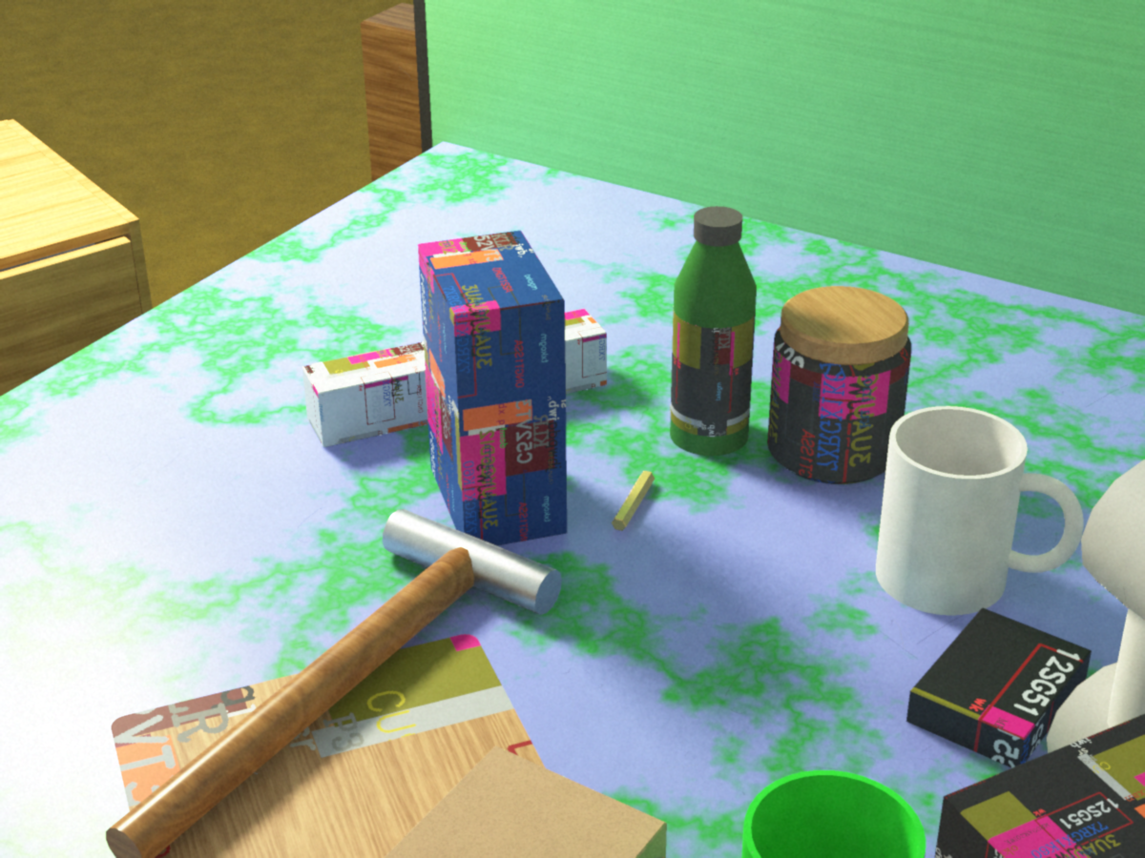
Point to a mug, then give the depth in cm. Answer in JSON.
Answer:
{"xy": [960, 516], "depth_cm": 94.8}

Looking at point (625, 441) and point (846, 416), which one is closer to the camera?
point (846, 416)

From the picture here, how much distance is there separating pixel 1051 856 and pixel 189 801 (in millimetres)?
455

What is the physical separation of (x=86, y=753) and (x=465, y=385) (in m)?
0.283

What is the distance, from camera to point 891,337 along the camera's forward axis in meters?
1.050

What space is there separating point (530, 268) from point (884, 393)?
23.4cm

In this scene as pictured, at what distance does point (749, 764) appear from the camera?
0.883 meters

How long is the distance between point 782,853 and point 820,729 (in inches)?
6.59

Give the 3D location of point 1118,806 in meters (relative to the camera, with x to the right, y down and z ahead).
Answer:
(0.170, 0.118, 0.539)

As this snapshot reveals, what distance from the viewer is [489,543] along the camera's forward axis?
1003mm

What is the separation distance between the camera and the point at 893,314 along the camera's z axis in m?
1.073

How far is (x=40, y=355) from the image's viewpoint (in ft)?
5.220

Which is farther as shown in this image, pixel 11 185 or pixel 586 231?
pixel 11 185

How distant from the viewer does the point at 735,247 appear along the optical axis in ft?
3.499

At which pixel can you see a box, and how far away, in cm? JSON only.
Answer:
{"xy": [998, 687], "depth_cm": 89.7}

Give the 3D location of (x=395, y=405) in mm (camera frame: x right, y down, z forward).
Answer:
(-116, -15, 1143)

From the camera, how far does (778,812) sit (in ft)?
2.388

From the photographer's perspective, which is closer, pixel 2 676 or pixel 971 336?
pixel 2 676

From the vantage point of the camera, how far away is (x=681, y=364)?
1.102 metres
